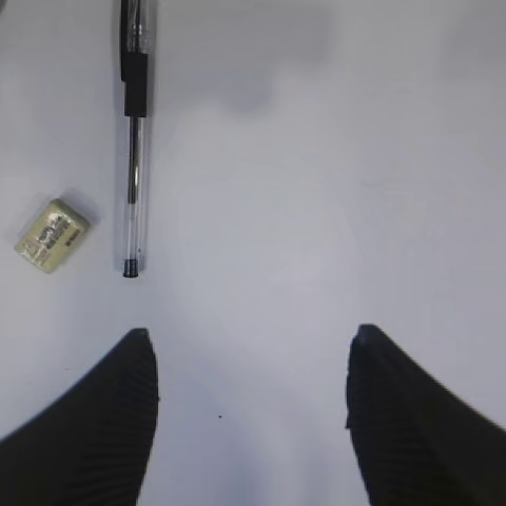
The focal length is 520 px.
As far as I can tell, the small eraser located at (59, 229) is 0.260 metres from the camera.
The small eraser located at (59, 229) lies to the gripper's left.
